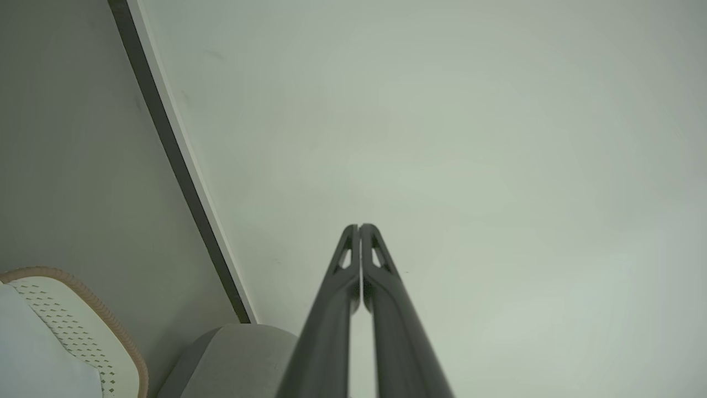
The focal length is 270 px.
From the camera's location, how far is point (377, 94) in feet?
1.858

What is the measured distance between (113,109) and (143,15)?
19.5 cm

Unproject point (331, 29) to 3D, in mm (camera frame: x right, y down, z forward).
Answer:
(-46, -354, 511)

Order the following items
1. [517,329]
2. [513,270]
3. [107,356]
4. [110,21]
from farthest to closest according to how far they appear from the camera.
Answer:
[517,329], [513,270], [110,21], [107,356]

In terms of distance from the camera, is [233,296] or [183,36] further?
[233,296]

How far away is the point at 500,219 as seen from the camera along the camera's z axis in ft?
2.305

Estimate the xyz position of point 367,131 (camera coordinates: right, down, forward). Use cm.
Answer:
(2.9, -18.1, 60.8)

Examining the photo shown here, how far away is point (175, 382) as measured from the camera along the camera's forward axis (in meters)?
0.595

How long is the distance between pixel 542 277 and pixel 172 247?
1.038 meters

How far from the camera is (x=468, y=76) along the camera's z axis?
54.0 centimetres

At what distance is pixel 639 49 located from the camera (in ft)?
1.597

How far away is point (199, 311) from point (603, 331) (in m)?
1.328

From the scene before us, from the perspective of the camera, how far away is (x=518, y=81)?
0.538 m

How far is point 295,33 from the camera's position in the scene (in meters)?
0.517

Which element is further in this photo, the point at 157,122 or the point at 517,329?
the point at 517,329

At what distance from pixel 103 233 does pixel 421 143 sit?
2.212 feet

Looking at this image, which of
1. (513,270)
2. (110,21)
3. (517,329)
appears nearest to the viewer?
(110,21)

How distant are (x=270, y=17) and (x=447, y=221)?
61.0 cm

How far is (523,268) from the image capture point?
779mm

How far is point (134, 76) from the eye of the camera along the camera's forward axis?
0.563 m

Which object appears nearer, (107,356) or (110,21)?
(107,356)

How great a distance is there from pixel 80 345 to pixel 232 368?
30.2cm

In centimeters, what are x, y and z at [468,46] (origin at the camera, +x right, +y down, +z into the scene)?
(22.2, -32.3, 51.4)
